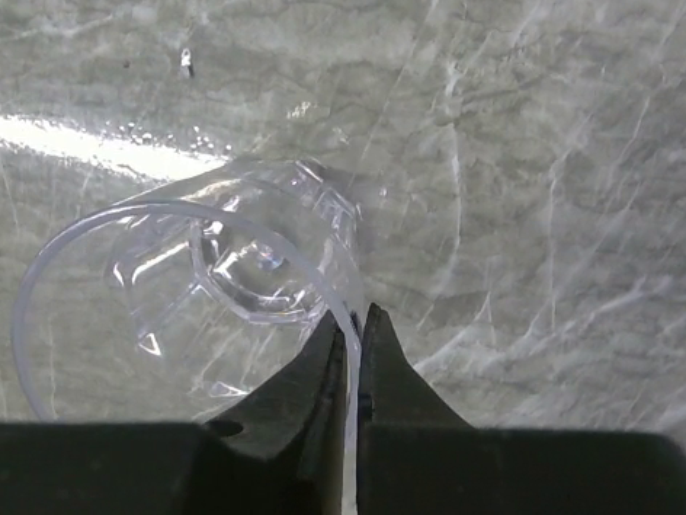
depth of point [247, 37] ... 19 centimeters
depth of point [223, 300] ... 23 centimeters
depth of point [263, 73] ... 20 centimeters
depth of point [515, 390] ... 23 centimeters
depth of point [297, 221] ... 21 centimeters
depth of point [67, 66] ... 21 centimeters
